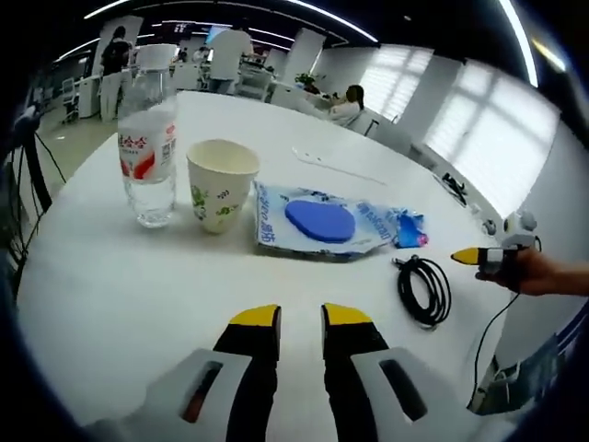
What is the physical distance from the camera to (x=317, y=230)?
0.247m

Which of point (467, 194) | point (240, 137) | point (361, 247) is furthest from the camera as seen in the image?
point (467, 194)

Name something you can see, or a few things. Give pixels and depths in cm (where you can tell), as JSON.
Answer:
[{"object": "blue packet", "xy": [410, 227], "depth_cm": 35.9}, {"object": "clear water bottle", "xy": [147, 138]}, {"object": "white desk", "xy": [110, 296]}, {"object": "coiled black cable", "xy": [422, 289]}, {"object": "paper cup", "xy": [221, 184], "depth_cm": 15.4}, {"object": "flat blue-and-white wet-wipe pack", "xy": [317, 221], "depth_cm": 26.0}]

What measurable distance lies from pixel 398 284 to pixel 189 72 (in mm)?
4792

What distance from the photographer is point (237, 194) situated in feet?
0.564

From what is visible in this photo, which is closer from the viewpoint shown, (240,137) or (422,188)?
(240,137)

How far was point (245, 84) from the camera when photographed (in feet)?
7.667

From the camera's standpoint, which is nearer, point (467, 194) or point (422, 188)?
point (422, 188)

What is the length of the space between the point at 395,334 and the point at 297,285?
13.4 cm

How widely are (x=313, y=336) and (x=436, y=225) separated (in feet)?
1.723

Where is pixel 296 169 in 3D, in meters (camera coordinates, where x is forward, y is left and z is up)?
(0.380, 0.008, 0.099)

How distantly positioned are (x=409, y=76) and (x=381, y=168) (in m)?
3.552

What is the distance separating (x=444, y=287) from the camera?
0.280 metres

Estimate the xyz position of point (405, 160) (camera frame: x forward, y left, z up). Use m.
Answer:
(1.077, -0.666, 0.375)

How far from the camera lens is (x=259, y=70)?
222.9cm

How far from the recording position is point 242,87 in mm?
2353

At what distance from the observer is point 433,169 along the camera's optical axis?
7.360ft

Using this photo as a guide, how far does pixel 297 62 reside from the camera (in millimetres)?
4363
